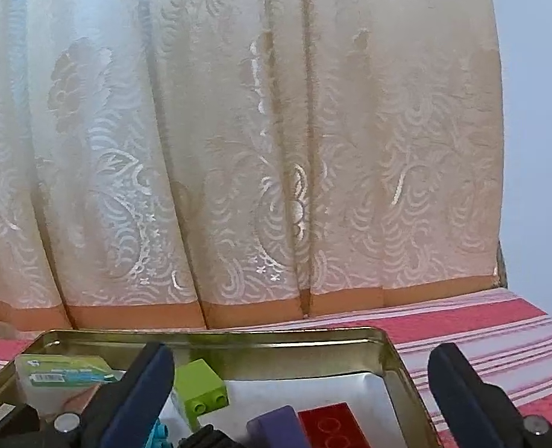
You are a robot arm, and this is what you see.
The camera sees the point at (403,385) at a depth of 20.3 centimetres.
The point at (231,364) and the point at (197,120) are 22.0 centimetres apart.
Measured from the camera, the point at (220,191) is 35.0 centimetres away.
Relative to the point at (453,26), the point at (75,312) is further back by 6.0 centimetres.
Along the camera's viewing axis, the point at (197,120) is 33.6 centimetres out.
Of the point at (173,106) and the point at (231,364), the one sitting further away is the point at (173,106).
